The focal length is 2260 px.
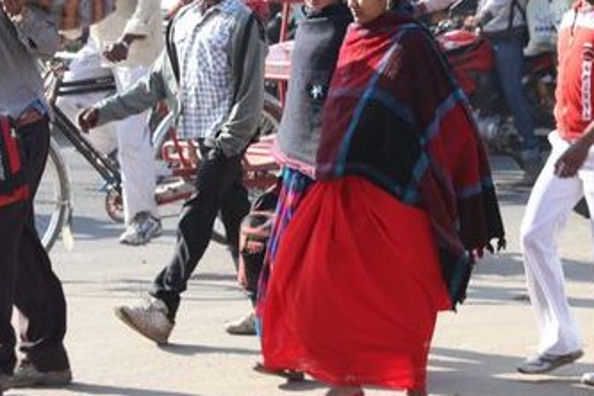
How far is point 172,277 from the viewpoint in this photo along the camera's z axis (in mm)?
9018

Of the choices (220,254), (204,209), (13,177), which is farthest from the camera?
(220,254)

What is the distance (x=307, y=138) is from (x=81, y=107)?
4.66 m

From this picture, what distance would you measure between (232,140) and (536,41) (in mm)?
7128

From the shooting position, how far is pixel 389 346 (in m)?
7.82

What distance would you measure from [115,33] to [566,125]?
4.08 meters

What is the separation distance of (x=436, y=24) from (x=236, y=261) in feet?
18.2

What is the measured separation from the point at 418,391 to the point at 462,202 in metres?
0.68

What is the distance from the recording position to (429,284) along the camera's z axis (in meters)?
7.84

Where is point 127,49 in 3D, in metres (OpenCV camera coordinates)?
(-0.83, -0.73, 11.05)

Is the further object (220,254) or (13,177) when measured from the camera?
(220,254)

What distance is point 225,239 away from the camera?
424 inches

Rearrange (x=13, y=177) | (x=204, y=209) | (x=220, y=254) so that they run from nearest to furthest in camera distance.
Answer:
(x=13, y=177) → (x=204, y=209) → (x=220, y=254)

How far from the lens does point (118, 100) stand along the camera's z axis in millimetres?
9547

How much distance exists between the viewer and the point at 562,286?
336 inches

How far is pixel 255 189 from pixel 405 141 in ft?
12.0

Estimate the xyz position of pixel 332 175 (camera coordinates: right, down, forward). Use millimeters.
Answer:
(123, -77, 7768)

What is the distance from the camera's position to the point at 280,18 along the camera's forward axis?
53.4 ft

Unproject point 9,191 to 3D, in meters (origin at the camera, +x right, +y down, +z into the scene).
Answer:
(-0.96, -0.02, 7.60)

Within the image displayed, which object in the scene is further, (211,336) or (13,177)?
(211,336)

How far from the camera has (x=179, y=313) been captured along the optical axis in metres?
10.1

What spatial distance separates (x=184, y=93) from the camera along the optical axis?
915 centimetres
